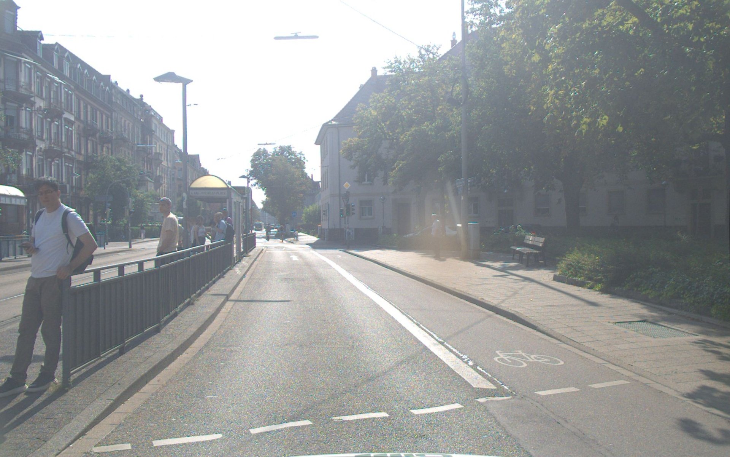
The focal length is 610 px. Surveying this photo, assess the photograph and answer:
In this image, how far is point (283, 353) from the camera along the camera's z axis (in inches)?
294

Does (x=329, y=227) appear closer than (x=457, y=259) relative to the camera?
No

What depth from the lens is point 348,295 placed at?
13606 mm

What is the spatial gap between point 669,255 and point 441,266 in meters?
8.35

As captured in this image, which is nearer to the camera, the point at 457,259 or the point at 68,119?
the point at 457,259

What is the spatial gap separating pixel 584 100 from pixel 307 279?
943 cm

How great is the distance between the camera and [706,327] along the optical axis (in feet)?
28.9

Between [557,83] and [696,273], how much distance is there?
4.53 meters

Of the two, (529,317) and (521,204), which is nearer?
(529,317)

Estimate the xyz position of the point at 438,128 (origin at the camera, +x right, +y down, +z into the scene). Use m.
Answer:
(3.50, -4.78, 31.98)

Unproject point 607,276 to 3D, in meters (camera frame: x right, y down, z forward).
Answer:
(4.83, 1.01, 12.57)

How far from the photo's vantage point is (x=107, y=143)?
76.3 meters

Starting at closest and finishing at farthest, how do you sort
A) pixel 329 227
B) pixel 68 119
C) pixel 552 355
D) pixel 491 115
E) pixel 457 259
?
pixel 552 355 → pixel 457 259 → pixel 491 115 → pixel 329 227 → pixel 68 119

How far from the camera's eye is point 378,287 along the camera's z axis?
15.3 metres

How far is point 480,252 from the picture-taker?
87.3 feet

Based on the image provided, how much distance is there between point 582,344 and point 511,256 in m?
15.7

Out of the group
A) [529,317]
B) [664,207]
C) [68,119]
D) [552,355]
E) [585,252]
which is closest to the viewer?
[552,355]

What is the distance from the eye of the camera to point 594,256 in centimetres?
1332

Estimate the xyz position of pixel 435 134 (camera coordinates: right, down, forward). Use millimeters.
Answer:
(3347, -4485, 32112)

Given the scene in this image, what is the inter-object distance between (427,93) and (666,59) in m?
29.7

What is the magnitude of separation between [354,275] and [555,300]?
8.29 m

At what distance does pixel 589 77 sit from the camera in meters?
10.4

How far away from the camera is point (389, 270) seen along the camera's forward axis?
20.9m
